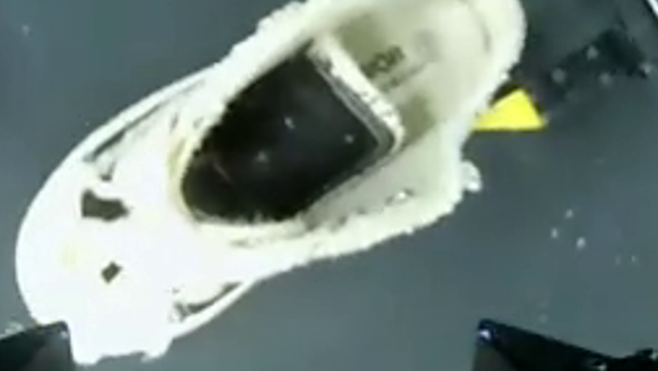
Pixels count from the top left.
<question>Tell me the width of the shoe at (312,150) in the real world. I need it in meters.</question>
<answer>0.073 meters</answer>
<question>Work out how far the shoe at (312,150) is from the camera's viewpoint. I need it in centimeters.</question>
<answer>20.1 centimeters</answer>
